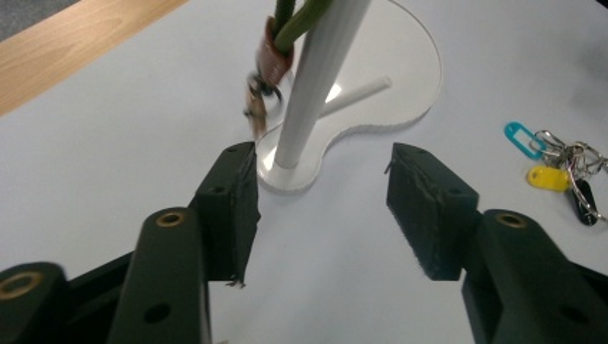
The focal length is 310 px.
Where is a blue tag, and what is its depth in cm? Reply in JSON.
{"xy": [519, 135], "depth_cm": 33.0}
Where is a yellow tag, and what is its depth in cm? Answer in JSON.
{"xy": [548, 178], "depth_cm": 31.3}
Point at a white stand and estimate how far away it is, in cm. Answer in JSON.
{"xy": [387, 80], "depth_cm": 30.6}
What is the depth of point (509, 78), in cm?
35.8
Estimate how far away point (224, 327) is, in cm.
22.3
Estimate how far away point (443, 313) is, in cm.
25.6
